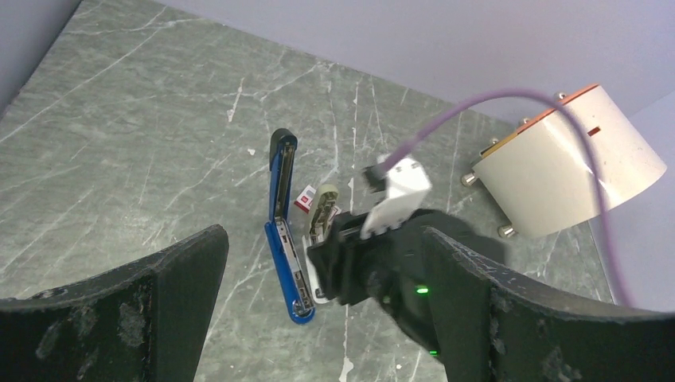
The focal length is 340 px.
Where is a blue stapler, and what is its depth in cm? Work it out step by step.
Pixel: (284, 141)
Edges: (275, 131), (295, 322)
Size in pixels = √((295 - 275)² + (322 - 131)²) = 192 px
True size ≈ 25.7 cm
Depth = focal length × true size / size in pixels = 340 × 25.7 / 192 = 45.5 cm
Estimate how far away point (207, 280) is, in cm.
12.6
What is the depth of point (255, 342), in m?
0.442
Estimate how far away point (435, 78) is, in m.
0.755
